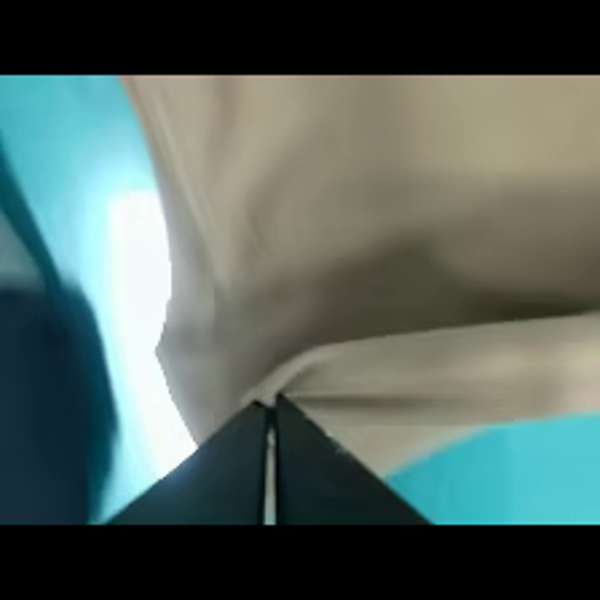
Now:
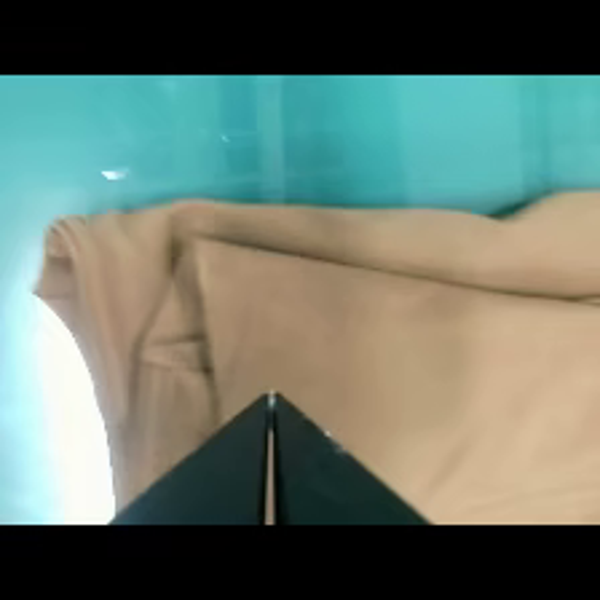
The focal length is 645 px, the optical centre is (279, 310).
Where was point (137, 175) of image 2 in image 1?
out of view
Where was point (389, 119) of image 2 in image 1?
out of view
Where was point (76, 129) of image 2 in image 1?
out of view
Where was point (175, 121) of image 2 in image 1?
out of view
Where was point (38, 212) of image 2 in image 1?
out of view
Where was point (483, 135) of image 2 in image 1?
out of view
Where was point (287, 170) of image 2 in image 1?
out of view
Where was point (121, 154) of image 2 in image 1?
out of view
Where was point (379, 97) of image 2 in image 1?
out of view
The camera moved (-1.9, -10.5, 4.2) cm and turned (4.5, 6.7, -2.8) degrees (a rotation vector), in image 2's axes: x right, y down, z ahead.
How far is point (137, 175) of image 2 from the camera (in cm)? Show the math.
Match in image 1: out of view, so can't triangulate
Depth ≈ 25.9 cm
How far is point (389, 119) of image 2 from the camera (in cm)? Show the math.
Match in image 1: out of view, so can't triangulate
Depth ≈ 27.7 cm
